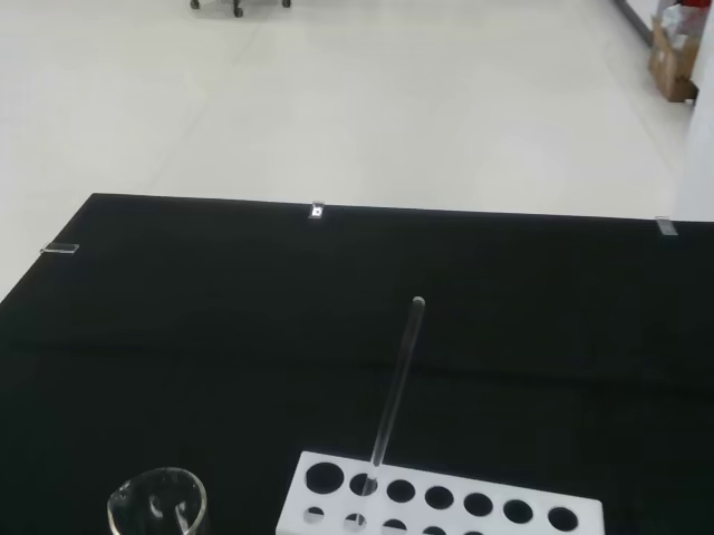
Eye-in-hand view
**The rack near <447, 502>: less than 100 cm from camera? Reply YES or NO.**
YES

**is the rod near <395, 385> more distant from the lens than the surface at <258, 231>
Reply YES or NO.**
NO

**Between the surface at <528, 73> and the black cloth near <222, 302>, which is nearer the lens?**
The black cloth near <222, 302>

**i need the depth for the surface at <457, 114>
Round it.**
293 cm

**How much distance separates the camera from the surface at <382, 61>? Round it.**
345 cm

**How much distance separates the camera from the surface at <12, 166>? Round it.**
252 cm

